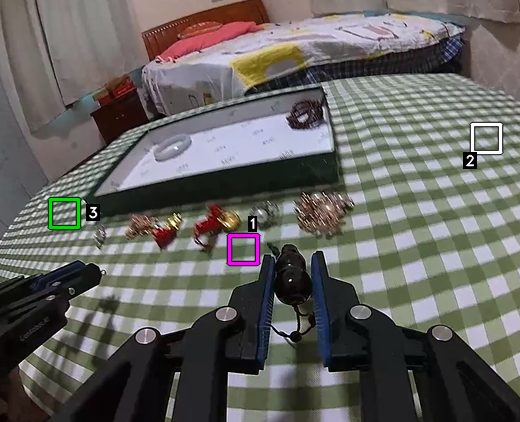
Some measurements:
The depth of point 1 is 21.8cm.
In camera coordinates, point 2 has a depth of 22.6cm.
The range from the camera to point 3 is 40.1cm.
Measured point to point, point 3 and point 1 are 40.2cm apart.
